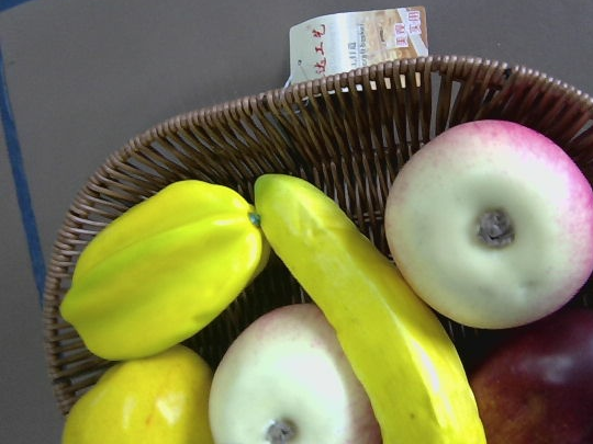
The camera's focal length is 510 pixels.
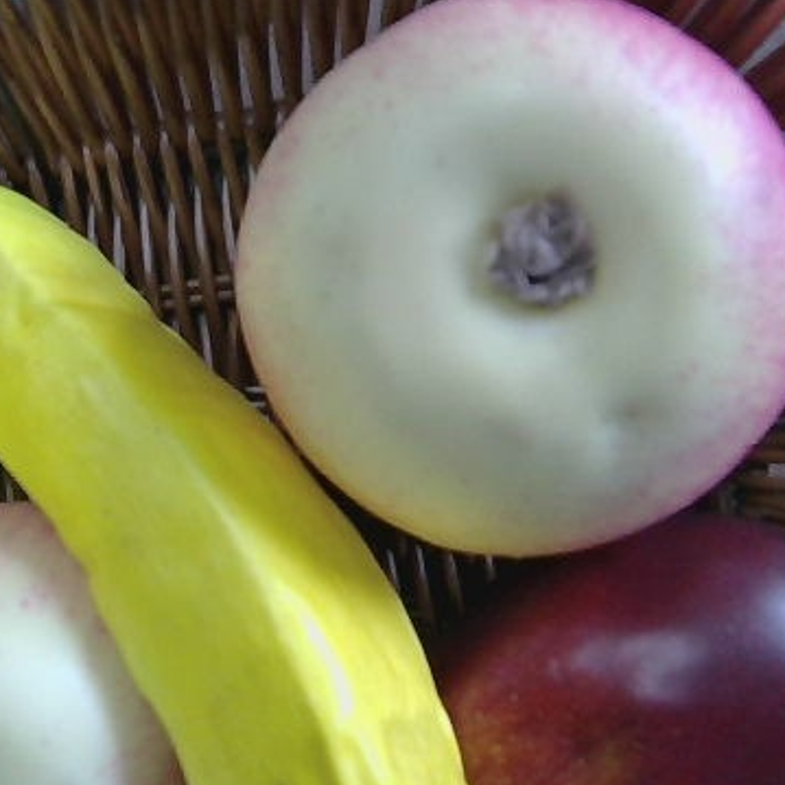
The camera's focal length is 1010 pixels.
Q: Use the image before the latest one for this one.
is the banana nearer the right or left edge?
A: right
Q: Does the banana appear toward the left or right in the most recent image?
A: left
